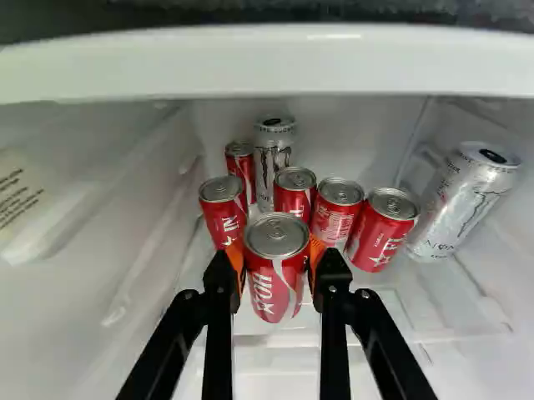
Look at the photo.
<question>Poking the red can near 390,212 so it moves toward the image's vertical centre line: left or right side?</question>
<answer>right</answer>
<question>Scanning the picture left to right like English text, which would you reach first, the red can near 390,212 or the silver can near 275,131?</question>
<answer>the silver can</answer>
